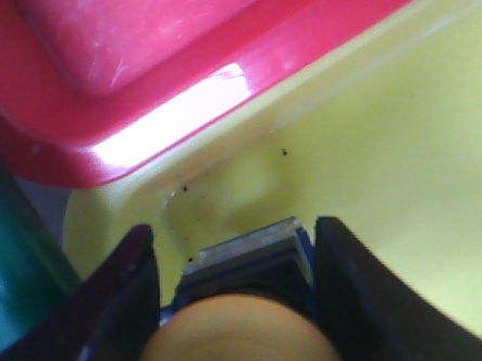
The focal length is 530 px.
Q: How far does the hand have to reach forward to get level with the yellow tray at pixel column 433, row 133?
A: 6.2 cm
Q: Is the yellow tray at pixel column 433, row 133 on the gripper's line, within 3 cm? Return a boolean.
A: false
Q: gripper to the bright red tray at pixel column 97, row 48: go left or go right?
A: left
Q: Does the TCP fall short of the bright red tray at pixel column 97, row 48 after 3.5 cm along its heading? Return a boolean.
A: true
